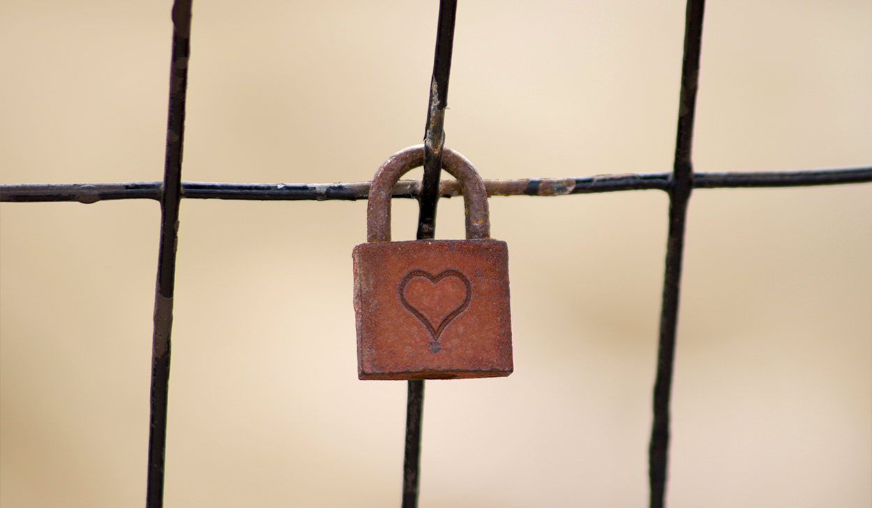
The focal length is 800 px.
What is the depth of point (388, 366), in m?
0.17
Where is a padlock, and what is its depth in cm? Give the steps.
Position in the image: (431, 288)
Endpoints: (418, 145), (439, 378)
Apparent size = sqrt((439 - 418)^2 + (378 - 145)^2) = 234 px
Real size ≈ 5.1 cm
Distance = focal length * real size / apparent size = 800 * 5.1 / 234 = 17.4 cm
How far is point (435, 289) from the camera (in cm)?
17.6
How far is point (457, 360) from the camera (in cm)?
17.4
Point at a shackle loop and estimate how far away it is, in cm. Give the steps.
Position in the image: (411, 163)
Endpoints: (370, 192), (487, 191)
Apparent size = sqrt((487 - 370)^2 + (192 - 191)^2) = 117 px
Real size ≈ 2.6 cm
Distance = focal length * real size / apparent size = 800 * 2.6 / 117 = 17.8 cm
